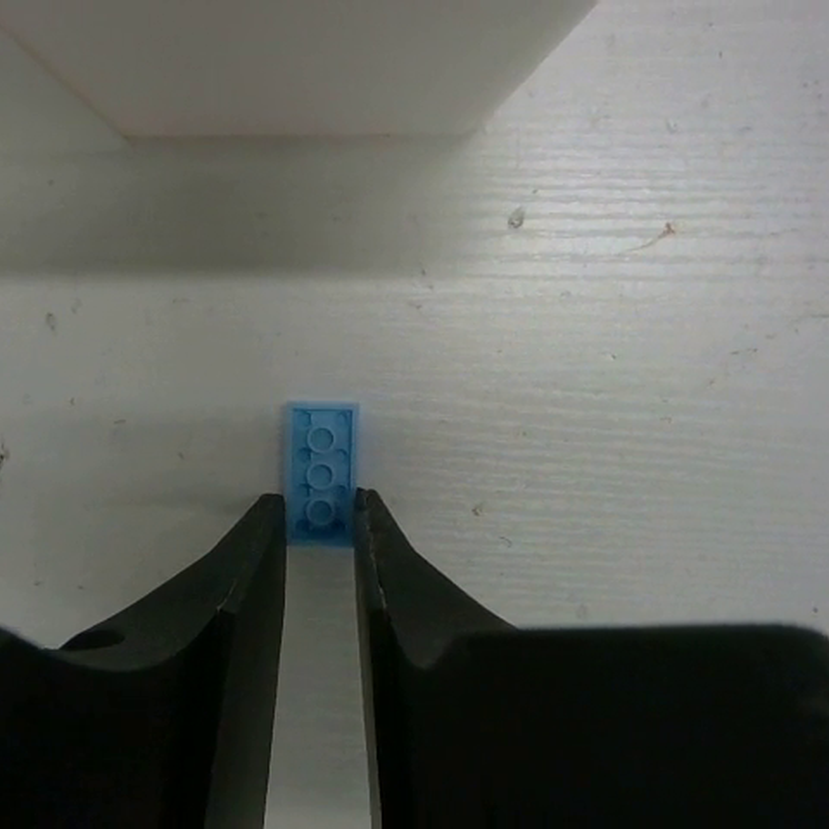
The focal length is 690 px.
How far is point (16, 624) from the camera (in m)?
0.158
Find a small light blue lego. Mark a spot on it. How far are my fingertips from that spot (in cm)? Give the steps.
Where the fingertips would meet: at (321, 507), depth ≈ 14.9 cm
Small light blue lego: at (320, 453), depth ≈ 15.1 cm
Forward = object depth - fingertip depth = 15.1 - 14.9 = 0.2 cm
Right of the fingertips ≈ 0.0 cm
Down from the fingertips ≈ -1.2 cm
Total distance = √(forward² + right² + down²) = √(0.2² + 0.0² + (-1.2)²) = 1.2 cm
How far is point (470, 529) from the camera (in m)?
0.153
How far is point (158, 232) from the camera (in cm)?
14.9
